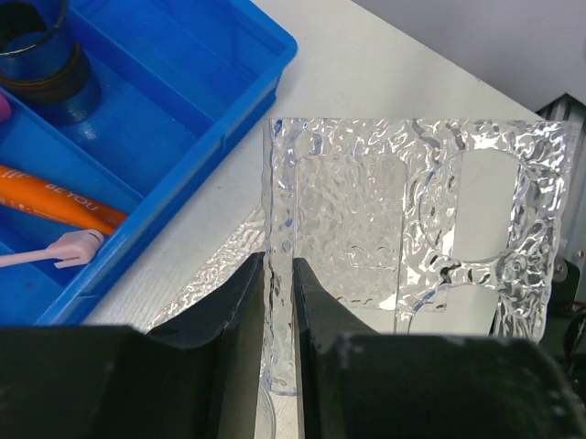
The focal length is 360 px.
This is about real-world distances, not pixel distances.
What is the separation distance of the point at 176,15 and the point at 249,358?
0.365 meters

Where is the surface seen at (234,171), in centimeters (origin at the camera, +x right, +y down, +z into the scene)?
(-5.4, -5.0, 34.7)

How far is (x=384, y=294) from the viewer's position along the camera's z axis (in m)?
0.131

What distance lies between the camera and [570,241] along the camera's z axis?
0.414 metres

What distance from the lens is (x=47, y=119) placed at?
0.300 metres

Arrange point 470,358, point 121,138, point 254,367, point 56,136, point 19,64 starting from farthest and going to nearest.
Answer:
1. point 121,138
2. point 56,136
3. point 19,64
4. point 254,367
5. point 470,358

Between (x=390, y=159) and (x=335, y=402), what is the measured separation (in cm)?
9.4

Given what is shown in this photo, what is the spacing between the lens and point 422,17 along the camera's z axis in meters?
0.437

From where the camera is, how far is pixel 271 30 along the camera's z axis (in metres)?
0.288

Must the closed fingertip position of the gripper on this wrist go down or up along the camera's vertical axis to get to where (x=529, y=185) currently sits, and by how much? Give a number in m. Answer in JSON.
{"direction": "up", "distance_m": 0.030}

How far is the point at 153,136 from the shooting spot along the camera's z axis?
33.3cm

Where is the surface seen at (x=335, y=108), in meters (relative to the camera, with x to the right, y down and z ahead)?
(0.047, -0.123, 0.383)

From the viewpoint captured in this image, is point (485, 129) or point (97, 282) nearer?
point (485, 129)

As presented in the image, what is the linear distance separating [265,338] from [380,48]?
38.6 cm

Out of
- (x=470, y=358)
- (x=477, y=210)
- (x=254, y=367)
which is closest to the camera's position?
(x=470, y=358)

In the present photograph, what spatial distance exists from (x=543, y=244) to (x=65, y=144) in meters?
0.342

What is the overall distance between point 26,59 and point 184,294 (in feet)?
0.671

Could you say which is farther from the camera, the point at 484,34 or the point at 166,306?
the point at 484,34

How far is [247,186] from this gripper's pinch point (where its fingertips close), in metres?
0.208

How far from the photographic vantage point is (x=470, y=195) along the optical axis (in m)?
0.400

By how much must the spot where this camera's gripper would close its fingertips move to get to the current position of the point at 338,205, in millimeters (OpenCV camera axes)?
(21, -23, -24)

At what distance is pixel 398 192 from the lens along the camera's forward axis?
120 millimetres

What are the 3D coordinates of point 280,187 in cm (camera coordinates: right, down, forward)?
(-0.3, -1.2, 12.1)

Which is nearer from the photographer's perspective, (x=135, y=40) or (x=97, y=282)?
(x=97, y=282)

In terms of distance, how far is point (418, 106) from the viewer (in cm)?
40.6

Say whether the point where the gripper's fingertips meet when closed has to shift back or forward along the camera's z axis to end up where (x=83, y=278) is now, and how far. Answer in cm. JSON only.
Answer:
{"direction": "forward", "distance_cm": 7.6}

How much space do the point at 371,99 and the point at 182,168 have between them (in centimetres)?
23.8
